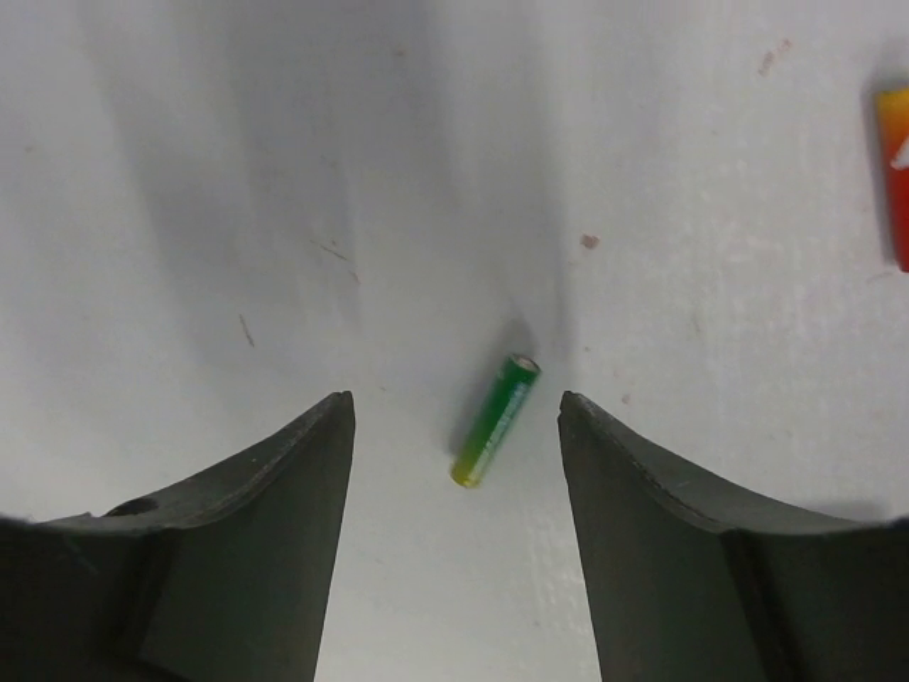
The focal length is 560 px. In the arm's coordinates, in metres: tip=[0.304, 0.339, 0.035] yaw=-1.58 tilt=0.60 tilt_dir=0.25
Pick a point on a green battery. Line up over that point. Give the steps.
Green battery: pixel (519, 372)
Going straight down, the gripper lands at: (467, 383)
Error right in the picture ≈ 0.015 m
Error up in the picture ≈ 0.006 m
Picture right, in the arm's axes = (cos(yaw), sin(yaw)) = (cos(-1.58), sin(-1.58)) = (-0.009, -1.000)
Picture up, in the arm's axes = (-sin(yaw), cos(yaw)) = (1.000, -0.009)
Move = error right × picture right + error up × picture up = 0.015 × (-0.009, -1.000) + 0.006 × (1.000, -0.009) = (0.006, -0.015) m
New position = tip + move = (0.304, 0.339) + (0.006, -0.015) = (0.310, 0.324) m
Distance to move = √(0.006² + (-0.015)²) = 0.016 m
Lined up before moving (within 0.02 m)? 0.016 < 0.02, so yes
